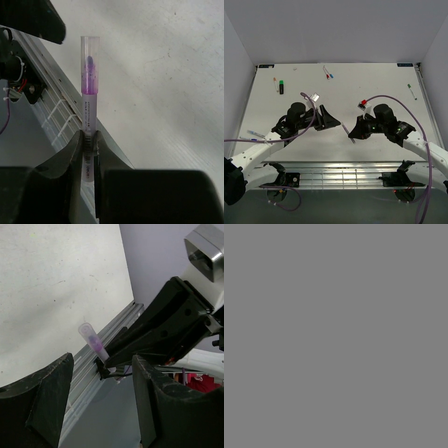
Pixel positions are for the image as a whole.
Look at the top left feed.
> is the purple pen at 89,119 further away than 30 cm from cam
nope
> Report the depth value at the point at 175,90. I need it in cm.
26.1 cm or so.
> How far does the camera sit from the point at 166,52? I need it in cm.
It's roughly 26.8 cm from the lens.
